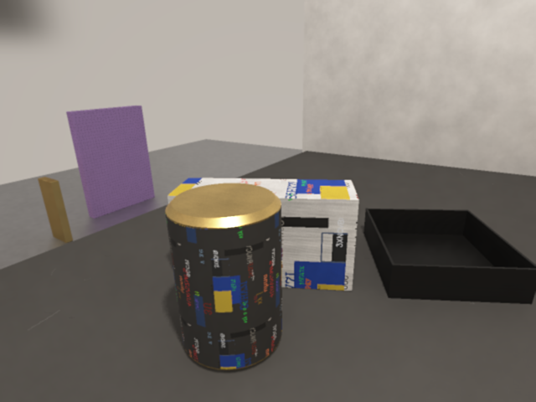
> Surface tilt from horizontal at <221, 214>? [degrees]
2
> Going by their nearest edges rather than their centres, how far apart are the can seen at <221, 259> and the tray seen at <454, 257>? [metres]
0.100
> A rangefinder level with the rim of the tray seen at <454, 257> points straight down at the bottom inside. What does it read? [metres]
0.031
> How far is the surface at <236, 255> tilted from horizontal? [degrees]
90
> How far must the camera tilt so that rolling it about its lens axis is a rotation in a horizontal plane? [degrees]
70
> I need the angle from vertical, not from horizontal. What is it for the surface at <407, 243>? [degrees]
90
